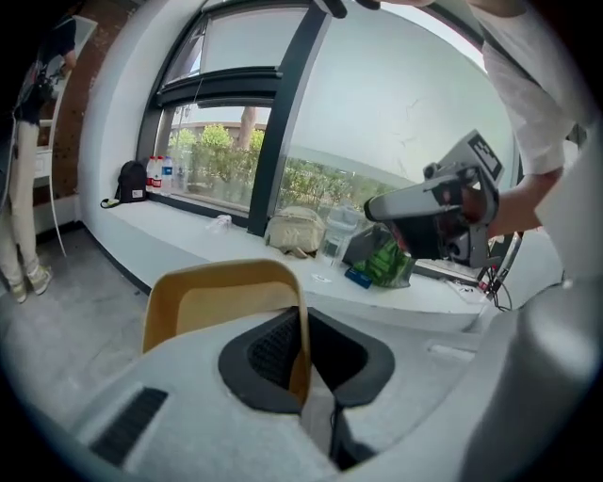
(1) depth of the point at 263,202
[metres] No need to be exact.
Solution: Depth: 0.54 m.
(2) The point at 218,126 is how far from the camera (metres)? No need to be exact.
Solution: About 0.59 m from the camera.
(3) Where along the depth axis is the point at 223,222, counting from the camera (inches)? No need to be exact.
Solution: 20 in or so.
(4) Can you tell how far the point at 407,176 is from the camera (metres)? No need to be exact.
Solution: 0.55 m.
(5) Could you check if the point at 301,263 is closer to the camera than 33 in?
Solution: Yes.
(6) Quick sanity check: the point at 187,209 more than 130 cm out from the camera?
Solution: No.
